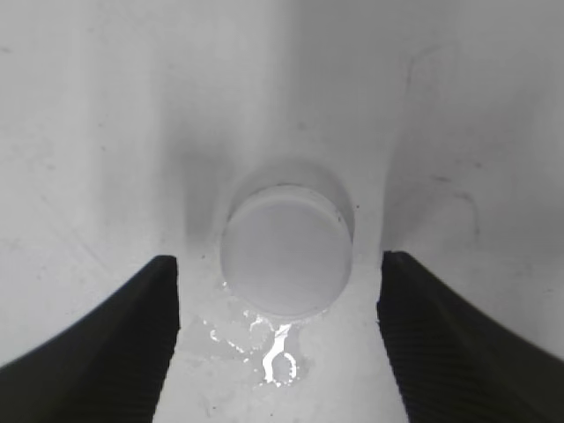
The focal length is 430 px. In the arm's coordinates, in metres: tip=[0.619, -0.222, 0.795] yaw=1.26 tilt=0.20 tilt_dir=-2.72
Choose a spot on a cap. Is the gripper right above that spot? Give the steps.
Cap: at (285, 255)
Where the gripper would land: (283, 272)
Offset right in the image ≈ 0.001 m
Offset up in the image ≈ 0.004 m
Image right, in the arm's axes = (cos(yaw), sin(yaw)) = (cos(1.26), sin(1.26)) = (0.306, 0.952)
Image up, in the arm's axes = (-sin(yaw), cos(yaw)) = (-0.952, 0.306)
Move = offset right * image right + offset up * image up = 0.001 * (0.306, 0.952) + 0.004 * (-0.952, 0.306) = (-0.004, 0.002) m
New position = tip + move = (0.619, -0.222) + (-0.004, 0.002) = (0.615, -0.220) m
Distance to move = sqrt((-0.004)^2 + 0.002^2) = 0.004 m
Lined up (within 0.02 m)? 0.004 < 0.02, so yes
